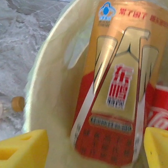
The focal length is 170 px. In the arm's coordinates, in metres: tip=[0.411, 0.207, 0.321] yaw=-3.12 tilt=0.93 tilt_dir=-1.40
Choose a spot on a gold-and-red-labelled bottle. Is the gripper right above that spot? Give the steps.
Gold-and-red-labelled bottle: at (121, 82)
Going straight down, the gripper lands at: (107, 143)
Offset right in the image ≈ 0.017 m
Offset up in the image ≈ 0.041 m
Image right, in the arm's axes = (cos(yaw), sin(yaw)) = (cos(-3.12), sin(-3.12)) = (-1.000, -0.022)
Image up, in the arm's axes = (-sin(yaw), cos(yaw)) = (0.022, -1.000)
Move = offset right × image right + offset up × image up = 0.017 × (-1.000, -0.022) + 0.041 × (0.022, -1.000) = (-0.016, -0.041) m
Goal = tip + move = (0.411, 0.207) + (-0.016, -0.041) = (0.395, 0.166) m
Distance to move = √((-0.016)² + (-0.041)²) = 0.044 m
Lined up (within 0.02 m)? 0.044 ≥ 0.02, so no
